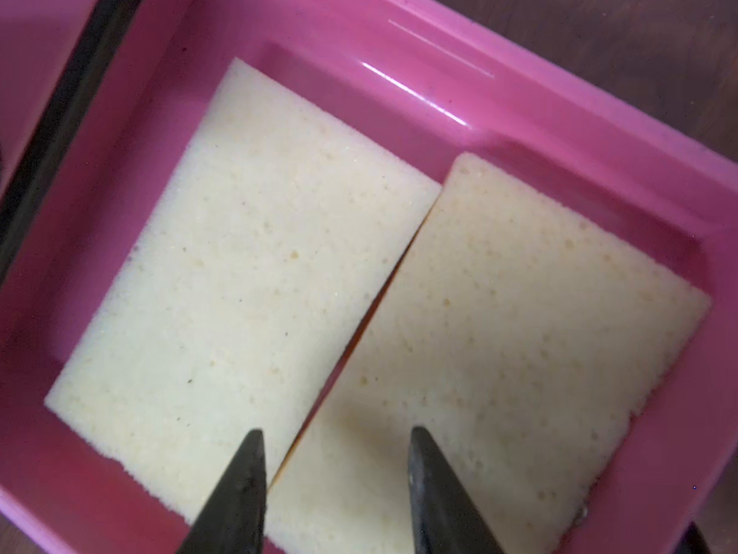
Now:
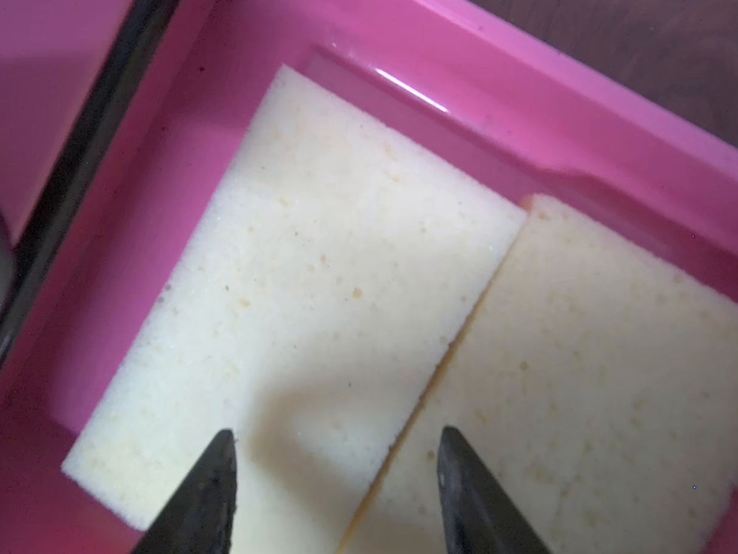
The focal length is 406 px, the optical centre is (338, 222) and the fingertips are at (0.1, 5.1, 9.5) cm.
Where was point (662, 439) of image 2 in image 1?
[567, 369]
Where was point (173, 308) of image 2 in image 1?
[139, 266]
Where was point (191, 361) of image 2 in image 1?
[154, 312]
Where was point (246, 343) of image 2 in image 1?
[200, 298]
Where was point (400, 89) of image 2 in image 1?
[351, 69]
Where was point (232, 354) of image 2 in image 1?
[188, 306]
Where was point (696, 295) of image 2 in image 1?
[599, 240]
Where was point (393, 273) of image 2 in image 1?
[325, 238]
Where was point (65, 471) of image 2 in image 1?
[47, 404]
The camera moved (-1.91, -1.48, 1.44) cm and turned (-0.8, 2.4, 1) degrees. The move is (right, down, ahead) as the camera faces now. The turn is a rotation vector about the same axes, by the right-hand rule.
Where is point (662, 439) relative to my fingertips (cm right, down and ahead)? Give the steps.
Same point in image 1: (567, 369)
Lens distortion: small
Corrected for the turn = (567, 369) rotated by (0.8, -2.4, -1) degrees = (546, 356)
Shift in x = 546 − 662 = -116 px
Pixels from centre = 546 − 338 = 208 px
Depth = (focal length × move right − pixels from centre × move ahead) ÷ shift = (406 × (-1.91) − 208 × 1.44) ÷ (-116) = (-775.46 − 299.52) ÷ (-116) = -1074.98 ÷ (-116) = 9.3 cm
Right of the camera ≈ 7.5 cm
Down from the camera ≈ 4.7 cm
Offset = (right, down, depth) − fingertips = (7.5, 4.7, 9.3) − (0.1, 5.1, 9.5) = (7.4, -0.4, -0.2) cm
Would the fingertips close on that exact spot? no
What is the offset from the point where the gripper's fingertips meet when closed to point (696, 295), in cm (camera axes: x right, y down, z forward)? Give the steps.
Same point in image 1: (599, 240)
Lens distortion: small
Corrected for the turn = (599, 240) rotated by (0.8, -2.4, -1) degrees = (576, 230)
Shift in x = 576 − 696 = -120 px
Pixels from centre = 576 − 338 = 238 px
Depth = (focal length × move right − pixels from centre × move ahead) ÷ shift = (406 × (-1.91) − 238 × 1.44) ÷ (-120) = (-775.46 − 342.72) ÷ (-120) = -1118.18 ÷ (-120) = 9.3 cm
Right of the camera = (x − centre x) × depth ÷ focal length = (696 − 338) × 9.3 ÷ 406 = 8.2 cm
Down from the camera = (y − centre y) × depth ÷ focal length = (295 − 222) × 9.3 ÷ 406 = 1.7 cm
Offset = (right, down, depth) − fingertips = (8.2, 1.7, 9.3) − (0.1, 5.1, 9.5) = (8.1, -3.4, -0.2) cm
Would the fingertips close on that exact spot? no
